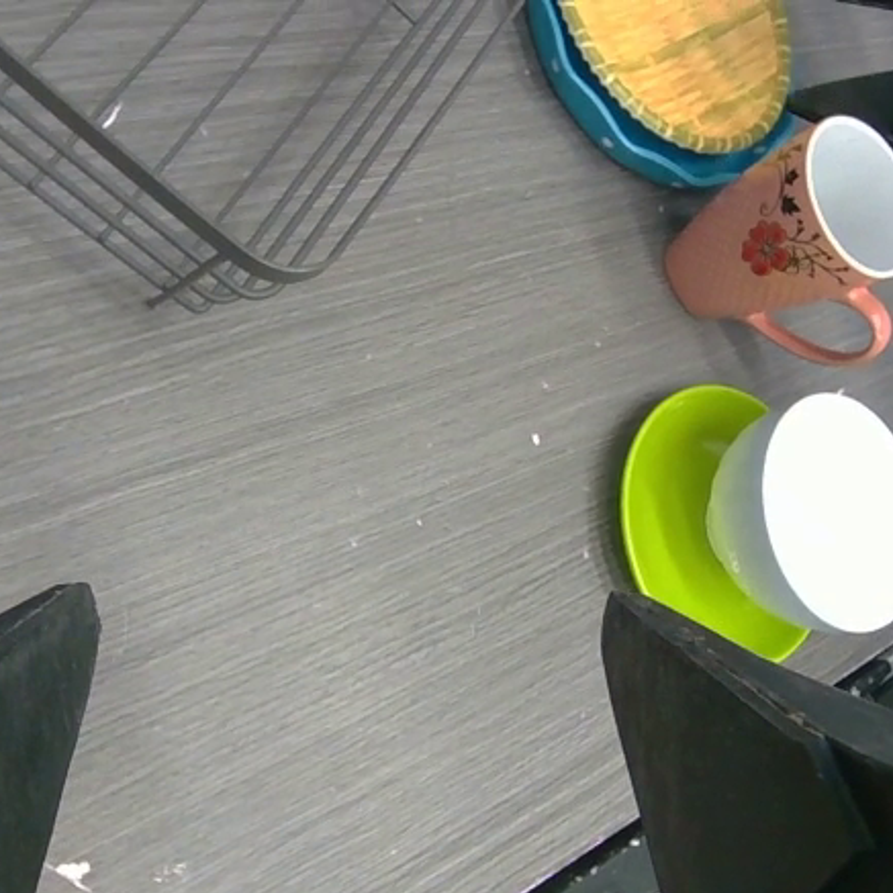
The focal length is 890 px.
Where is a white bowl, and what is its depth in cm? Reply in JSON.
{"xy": [816, 522], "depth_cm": 41.9}
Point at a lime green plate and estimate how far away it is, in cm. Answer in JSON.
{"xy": [701, 417], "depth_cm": 47.3}
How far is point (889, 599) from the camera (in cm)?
43.0
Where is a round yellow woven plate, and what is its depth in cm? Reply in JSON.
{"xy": [689, 56], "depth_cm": 50.7}
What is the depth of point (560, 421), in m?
0.45
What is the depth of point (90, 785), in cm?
32.2
